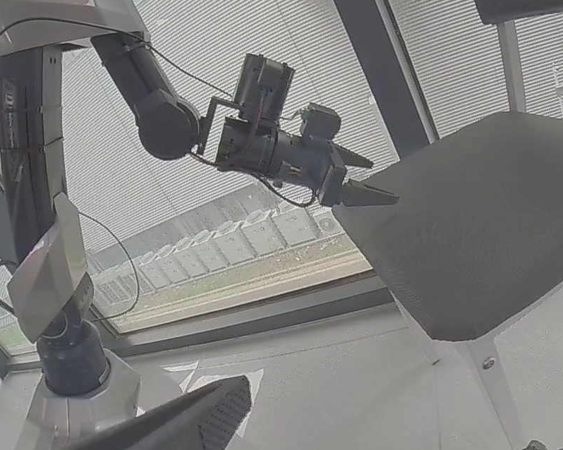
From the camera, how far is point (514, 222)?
298mm

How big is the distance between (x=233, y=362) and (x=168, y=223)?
0.461 meters

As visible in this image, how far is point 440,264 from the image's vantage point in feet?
1.031

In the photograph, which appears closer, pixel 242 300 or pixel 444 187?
pixel 444 187

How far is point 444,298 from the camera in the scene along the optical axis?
27.7 centimetres

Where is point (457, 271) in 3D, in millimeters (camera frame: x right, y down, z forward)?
(150, 43, 292)

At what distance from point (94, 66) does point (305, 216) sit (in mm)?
730

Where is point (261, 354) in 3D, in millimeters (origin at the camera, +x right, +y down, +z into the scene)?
(-73, 379, 1096)

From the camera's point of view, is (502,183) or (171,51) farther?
(171,51)

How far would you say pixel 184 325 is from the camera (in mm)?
1349

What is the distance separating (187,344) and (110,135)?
2.401 feet

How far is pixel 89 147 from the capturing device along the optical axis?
1.124 meters

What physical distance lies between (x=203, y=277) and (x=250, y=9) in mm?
827

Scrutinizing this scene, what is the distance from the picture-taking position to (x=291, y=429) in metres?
0.808

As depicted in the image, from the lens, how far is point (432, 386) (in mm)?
683

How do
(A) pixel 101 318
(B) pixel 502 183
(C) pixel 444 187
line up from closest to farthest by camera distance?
(B) pixel 502 183, (C) pixel 444 187, (A) pixel 101 318

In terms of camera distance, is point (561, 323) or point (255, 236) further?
point (255, 236)

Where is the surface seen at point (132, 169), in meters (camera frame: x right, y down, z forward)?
(-0.447, -0.155, 1.108)

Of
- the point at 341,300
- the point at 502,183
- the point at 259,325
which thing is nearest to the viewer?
the point at 502,183

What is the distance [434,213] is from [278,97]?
217 mm

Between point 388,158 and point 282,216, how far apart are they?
1.140 ft

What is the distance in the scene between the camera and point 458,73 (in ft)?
2.190

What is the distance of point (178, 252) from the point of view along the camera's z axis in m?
1.233
